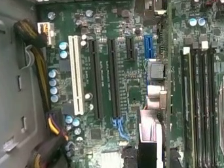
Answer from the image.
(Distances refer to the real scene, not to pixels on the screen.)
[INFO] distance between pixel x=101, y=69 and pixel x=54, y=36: 6.3 centimeters
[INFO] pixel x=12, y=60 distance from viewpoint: 23.2 centimeters
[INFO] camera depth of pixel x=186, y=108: 28.1 centimeters
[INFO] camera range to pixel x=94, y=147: 30.1 centimeters
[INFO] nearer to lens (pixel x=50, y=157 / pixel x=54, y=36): pixel x=50, y=157
